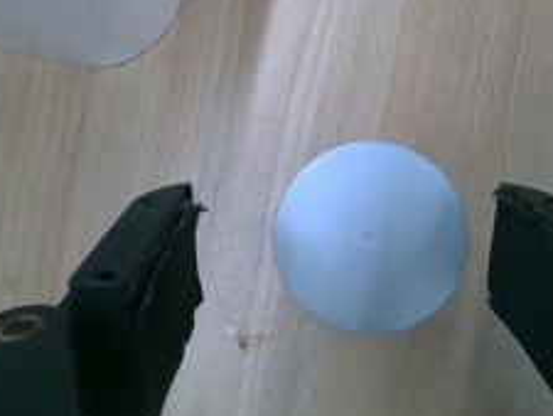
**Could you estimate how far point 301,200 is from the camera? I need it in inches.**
4.4

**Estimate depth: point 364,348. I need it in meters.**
0.164

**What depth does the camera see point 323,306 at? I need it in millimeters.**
112

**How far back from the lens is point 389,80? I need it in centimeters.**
16.1

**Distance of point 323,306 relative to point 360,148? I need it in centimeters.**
3.4

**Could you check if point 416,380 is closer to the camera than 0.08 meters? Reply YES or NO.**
NO

